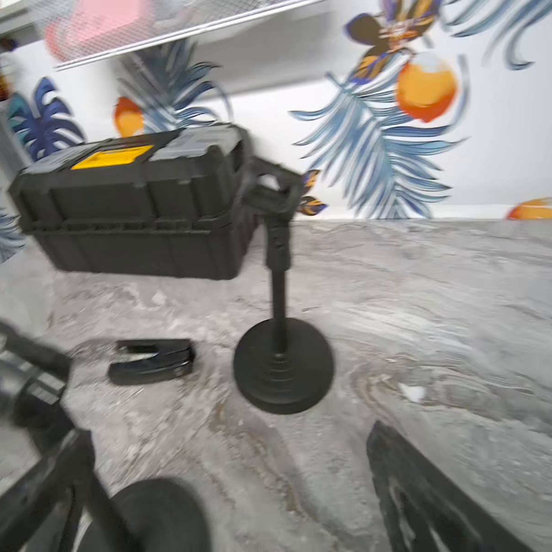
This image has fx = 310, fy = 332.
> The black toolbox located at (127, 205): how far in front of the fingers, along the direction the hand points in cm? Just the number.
39.1
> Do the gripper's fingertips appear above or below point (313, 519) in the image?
above
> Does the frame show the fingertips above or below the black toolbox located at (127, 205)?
below
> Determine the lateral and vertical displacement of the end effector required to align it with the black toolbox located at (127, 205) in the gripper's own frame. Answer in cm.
left: 16.5 and down: 3.8
